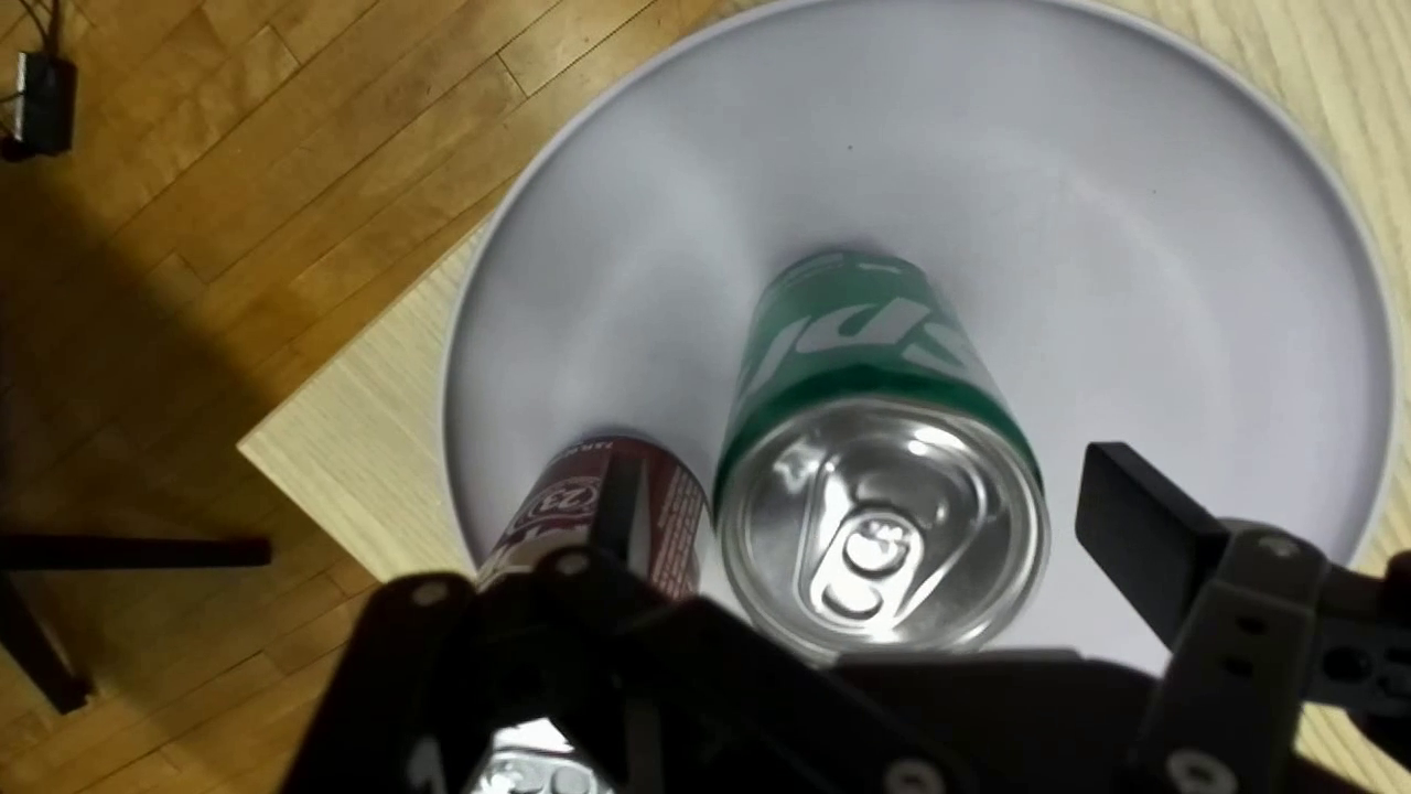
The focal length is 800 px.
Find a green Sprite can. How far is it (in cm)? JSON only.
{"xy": [879, 494], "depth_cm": 13.0}
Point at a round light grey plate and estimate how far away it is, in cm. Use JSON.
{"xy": [1011, 141], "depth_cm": 20.5}
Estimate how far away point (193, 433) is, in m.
1.15
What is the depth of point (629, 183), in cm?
21.4
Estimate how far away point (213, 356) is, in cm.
109.3
